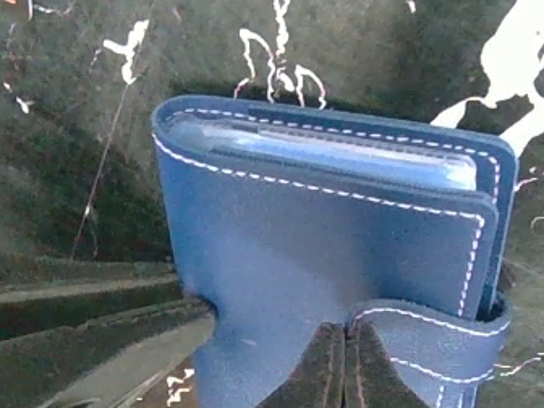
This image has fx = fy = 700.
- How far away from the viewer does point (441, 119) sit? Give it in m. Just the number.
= 0.142
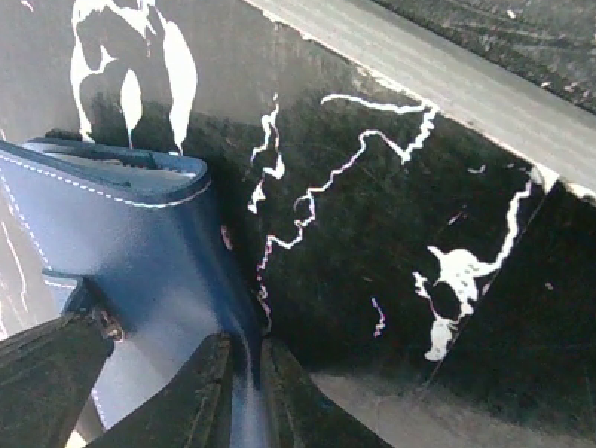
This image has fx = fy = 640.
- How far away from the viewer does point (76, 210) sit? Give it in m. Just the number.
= 0.142
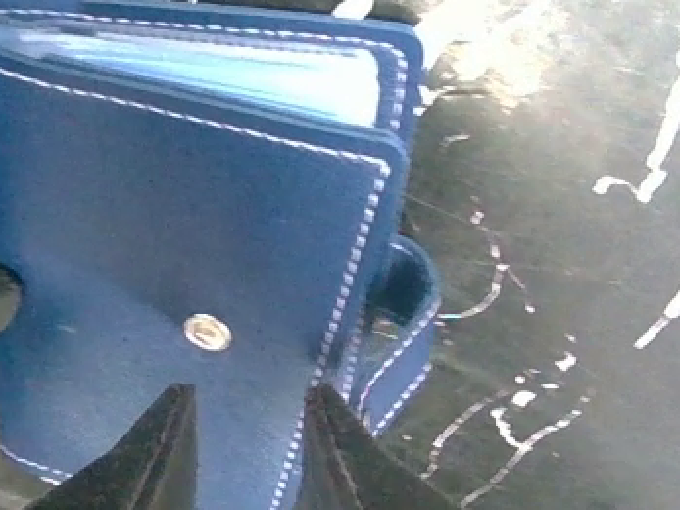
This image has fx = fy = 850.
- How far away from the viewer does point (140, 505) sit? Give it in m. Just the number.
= 0.088
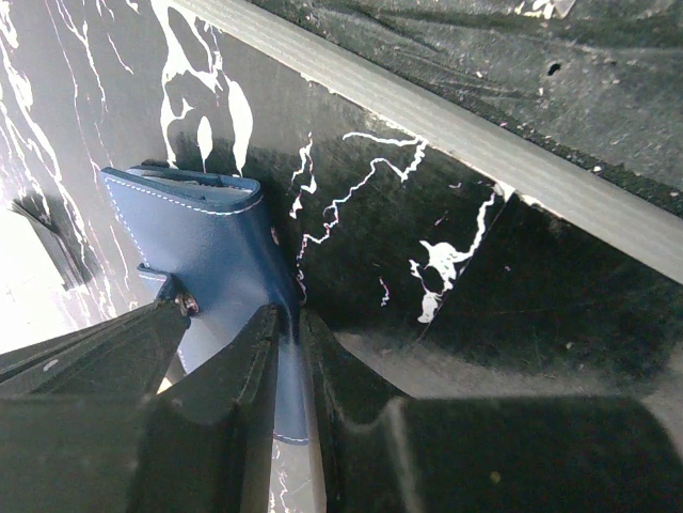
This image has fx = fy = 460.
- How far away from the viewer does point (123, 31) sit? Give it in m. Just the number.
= 0.132
